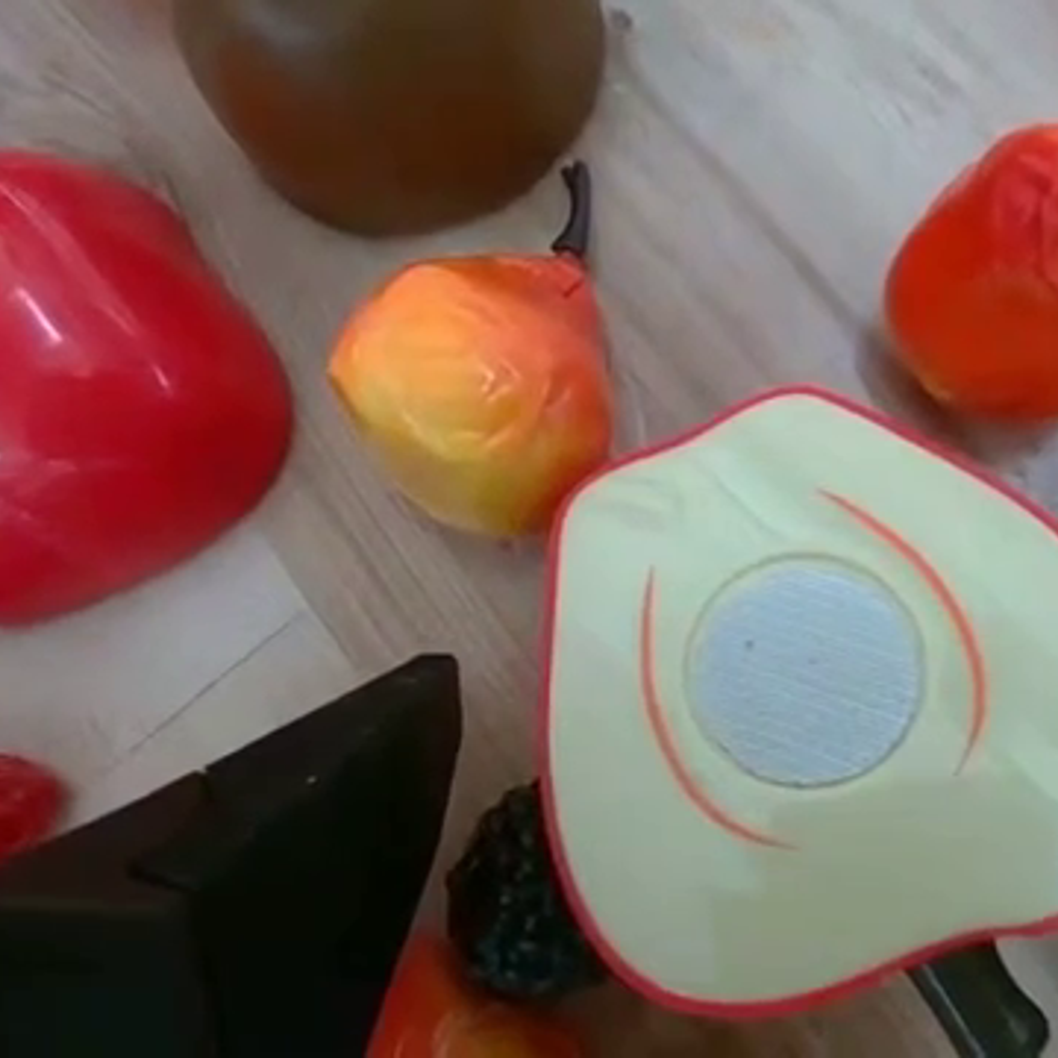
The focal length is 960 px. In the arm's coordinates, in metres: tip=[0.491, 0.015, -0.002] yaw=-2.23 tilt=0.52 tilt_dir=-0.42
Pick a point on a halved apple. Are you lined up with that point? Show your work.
Halved apple: at (865, 733)
Where the gripper would land: (764, 695)
Error right in the picture ≈ 0.010 m
Error up in the picture ≈ -0.003 m
Picture right, in the arm's axes = (cos(yaw), sin(yaw)) = (cos(-2.23), sin(-2.23)) = (-0.612, -0.790)
Picture up, in the arm's axes = (-sin(yaw), cos(yaw)) = (0.790, -0.612)
Move = error right × picture right + error up × picture up = 0.010 × (-0.612, -0.790) + (-0.003) × (0.790, -0.612) = (-0.008, -0.006) m
New position = tip + move = (0.491, 0.015) + (-0.008, -0.006) = (0.483, 0.009) m
Distance to move = √((-0.008)² + (-0.006)²) = 0.010 m
Lined up (within 0.02 m)? 0.010 < 0.02, so yes
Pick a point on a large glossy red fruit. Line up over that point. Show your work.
Large glossy red fruit: at (42, 424)
Where the gripper would land: (764, 695)
Error right in the picture ≈ -0.080 m
Error up in the picture ≈ 0.030 m
Picture right, in the arm's axes = (cos(yaw), sin(yaw)) = (cos(-2.23), sin(-2.23)) = (-0.612, -0.790)
Picture up, in the arm's axes = (-sin(yaw), cos(yaw)) = (0.790, -0.612)
Move = error right × picture right + error up × picture up = -0.080 × (-0.612, -0.790) + 0.030 × (0.790, -0.612) = (0.073, 0.045) m
New position = tip + move = (0.491, 0.015) + (0.073, 0.045) = (0.564, 0.060) m
Distance to move = √(0.073² + 0.045²) = 0.086 m
Lined up before the move (within 0.02 m)? 0.086 ≥ 0.02, so no
